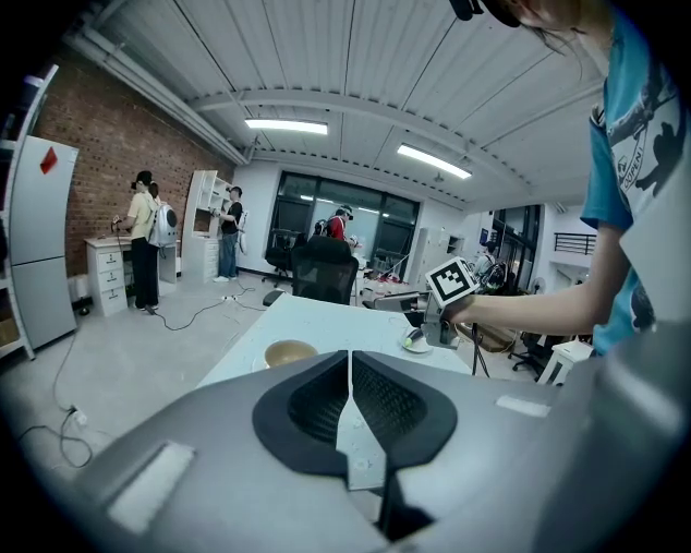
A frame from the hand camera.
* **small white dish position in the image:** column 414, row 344
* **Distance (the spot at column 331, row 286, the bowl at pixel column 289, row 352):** 0.86 m
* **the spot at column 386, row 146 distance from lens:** 2.29 m
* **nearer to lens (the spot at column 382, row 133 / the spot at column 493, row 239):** the spot at column 382, row 133
